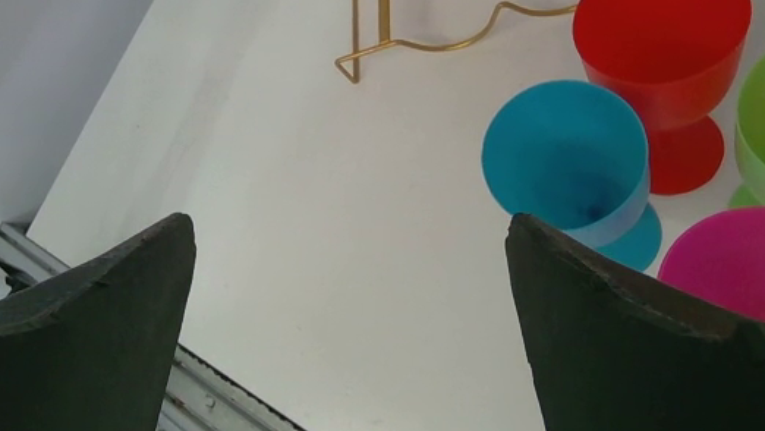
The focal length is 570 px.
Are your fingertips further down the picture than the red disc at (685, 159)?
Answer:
yes
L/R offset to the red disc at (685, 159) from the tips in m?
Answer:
right: 0.243m
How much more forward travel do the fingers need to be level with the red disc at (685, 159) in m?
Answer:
0.177m
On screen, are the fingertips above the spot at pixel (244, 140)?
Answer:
no
